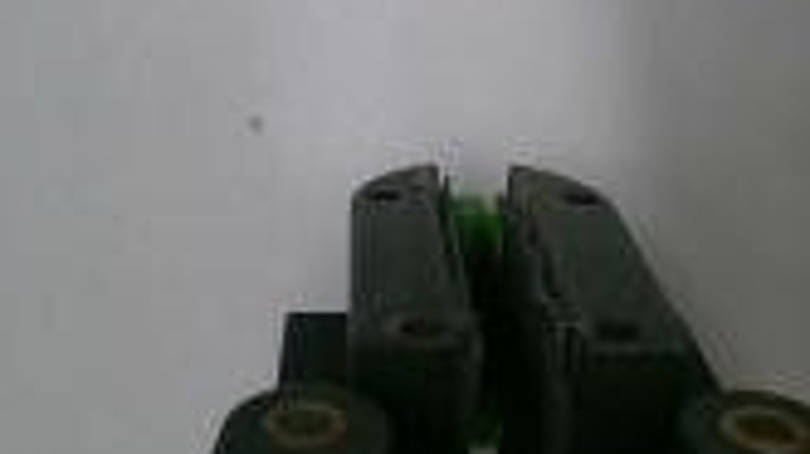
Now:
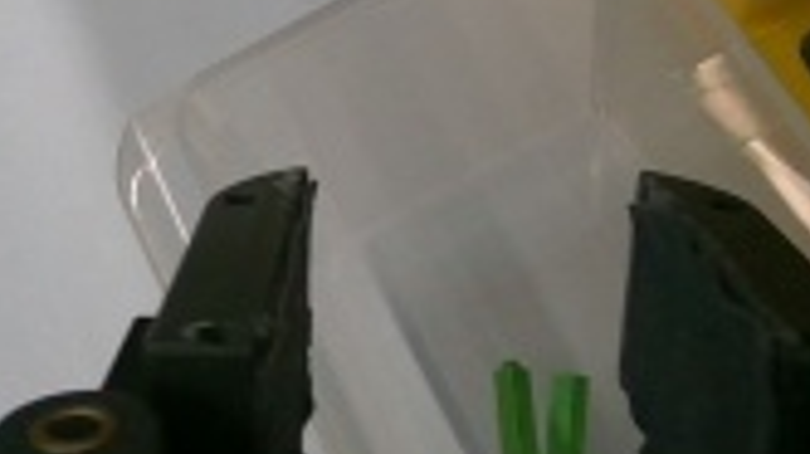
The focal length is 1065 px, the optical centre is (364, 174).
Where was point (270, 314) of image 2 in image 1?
on the gripper
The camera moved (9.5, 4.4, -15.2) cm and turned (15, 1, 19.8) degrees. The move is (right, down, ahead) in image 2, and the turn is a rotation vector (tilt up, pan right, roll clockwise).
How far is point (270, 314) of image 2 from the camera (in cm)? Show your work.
Same point in image 1: it moves with the camera, so can't triangulate
Depth ≈ 8.1 cm
